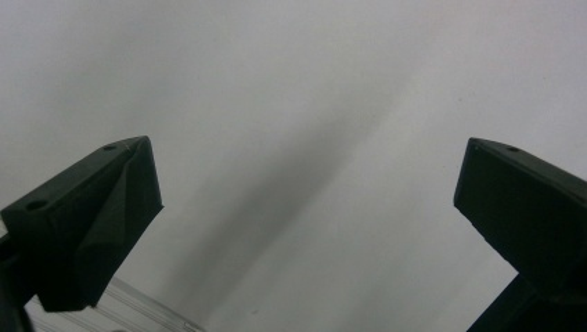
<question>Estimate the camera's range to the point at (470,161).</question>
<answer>About 3.5 inches</answer>
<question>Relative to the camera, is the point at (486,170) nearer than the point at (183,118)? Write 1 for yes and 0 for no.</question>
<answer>1</answer>
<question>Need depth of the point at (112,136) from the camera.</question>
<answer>About 5.1 inches</answer>
